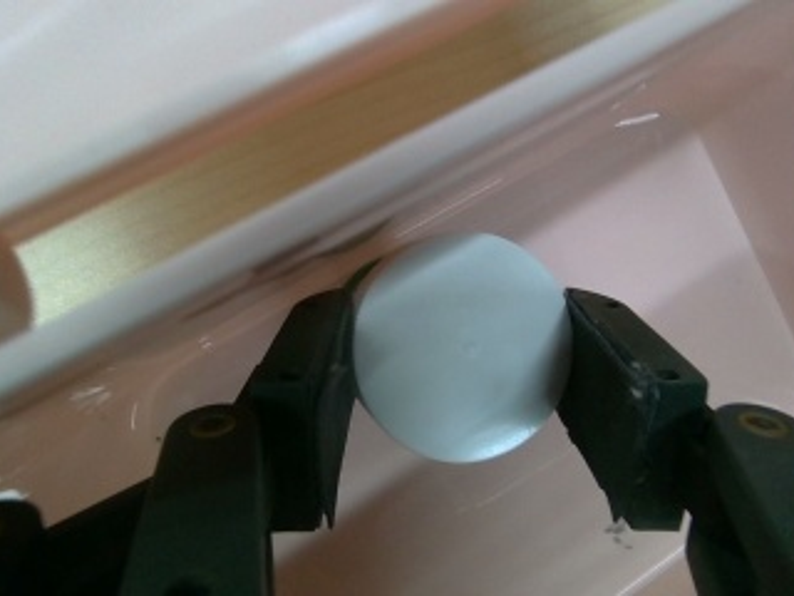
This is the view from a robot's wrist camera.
I'd like to know the width of the round white disc at 462,348.
Answer:
Around 3.8 cm, I'd say.
depth from camera for the round white disc at 462,348
Answer:
Somewhere near 9.3 cm.
